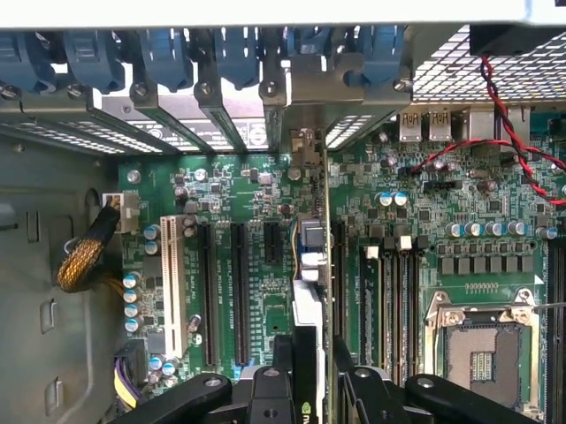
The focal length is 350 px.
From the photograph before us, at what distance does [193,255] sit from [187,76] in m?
0.140

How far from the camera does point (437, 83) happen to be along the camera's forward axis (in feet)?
0.507

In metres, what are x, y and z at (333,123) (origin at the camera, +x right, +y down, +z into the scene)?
(0.020, -0.037, 0.138)

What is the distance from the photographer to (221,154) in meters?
0.218

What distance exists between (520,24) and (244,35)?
0.064 meters

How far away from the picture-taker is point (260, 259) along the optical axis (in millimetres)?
222

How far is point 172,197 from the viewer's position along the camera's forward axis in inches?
8.59

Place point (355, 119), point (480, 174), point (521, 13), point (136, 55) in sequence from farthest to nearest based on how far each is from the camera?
point (480, 174)
point (355, 119)
point (136, 55)
point (521, 13)

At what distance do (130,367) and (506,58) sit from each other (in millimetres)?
236

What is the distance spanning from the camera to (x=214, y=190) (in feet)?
0.715

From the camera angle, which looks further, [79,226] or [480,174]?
[480,174]

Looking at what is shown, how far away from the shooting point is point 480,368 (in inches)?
8.89

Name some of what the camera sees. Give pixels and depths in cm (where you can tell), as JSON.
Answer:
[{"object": "memory sticks", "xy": [389, 292], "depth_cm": 22.2}, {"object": "gpu", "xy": [307, 305]}]

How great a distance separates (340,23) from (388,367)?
21.5cm

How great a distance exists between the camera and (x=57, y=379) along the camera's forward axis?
0.166m

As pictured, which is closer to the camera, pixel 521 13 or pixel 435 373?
pixel 521 13

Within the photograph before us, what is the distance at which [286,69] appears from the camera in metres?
0.108

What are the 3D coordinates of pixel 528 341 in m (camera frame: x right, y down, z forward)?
(0.163, 0.083, 0.227)
